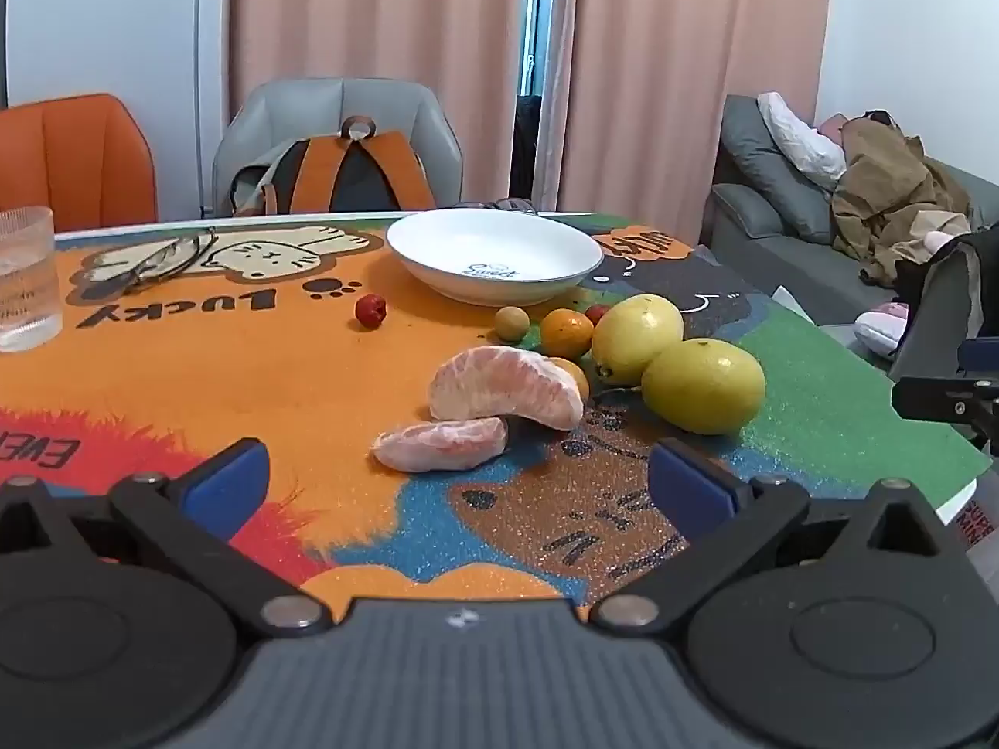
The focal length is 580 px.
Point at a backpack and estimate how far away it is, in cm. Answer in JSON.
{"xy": [374, 172], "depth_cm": 97.3}
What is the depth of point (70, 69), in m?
0.964
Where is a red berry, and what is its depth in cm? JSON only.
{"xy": [370, 308], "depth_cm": 43.6}
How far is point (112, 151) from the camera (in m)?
0.986
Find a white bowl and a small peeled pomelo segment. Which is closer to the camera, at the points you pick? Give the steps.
White bowl: pixel (477, 256), depth ~ 57.7 cm
Small peeled pomelo segment: pixel (482, 382), depth ~ 32.3 cm
Depths: 32.3 < 57.7
Closer: small peeled pomelo segment
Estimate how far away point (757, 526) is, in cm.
7.4
